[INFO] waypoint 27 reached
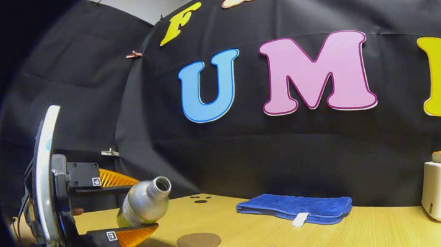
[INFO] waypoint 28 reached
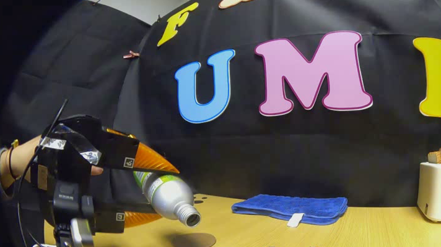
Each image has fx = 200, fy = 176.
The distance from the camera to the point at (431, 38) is 279 mm.
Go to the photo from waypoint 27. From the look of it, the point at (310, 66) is 565 mm from the camera.
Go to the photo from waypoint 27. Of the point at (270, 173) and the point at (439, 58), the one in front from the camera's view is the point at (439, 58).
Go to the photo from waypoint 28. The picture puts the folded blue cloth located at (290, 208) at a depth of 501 mm.
